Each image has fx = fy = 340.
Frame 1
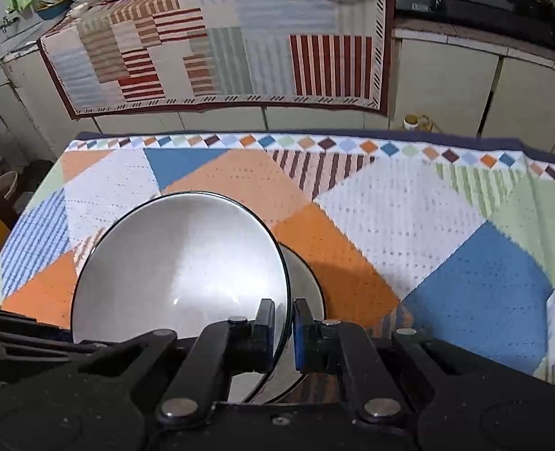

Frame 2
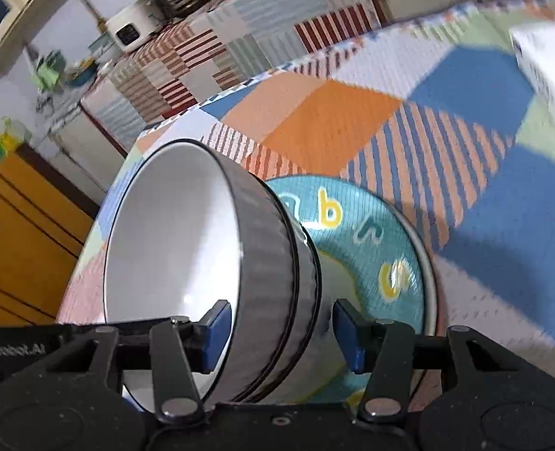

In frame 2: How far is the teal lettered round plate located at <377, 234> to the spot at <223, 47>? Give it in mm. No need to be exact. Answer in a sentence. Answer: As the crow flies, the teal lettered round plate located at <377, 234> to the spot at <223, 47> is 1176 mm.
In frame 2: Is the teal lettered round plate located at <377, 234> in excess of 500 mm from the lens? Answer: no
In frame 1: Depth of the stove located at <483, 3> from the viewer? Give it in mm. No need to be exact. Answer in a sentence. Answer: The photo places the stove located at <483, 3> at a depth of 740 mm.
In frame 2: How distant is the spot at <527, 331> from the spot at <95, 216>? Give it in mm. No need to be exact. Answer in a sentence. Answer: The 3D distance between the spot at <95, 216> and the spot at <527, 331> comes to 728 mm.
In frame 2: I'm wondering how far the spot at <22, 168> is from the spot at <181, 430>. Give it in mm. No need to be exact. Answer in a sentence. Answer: Between the spot at <181, 430> and the spot at <22, 168>, the distance is 706 mm.
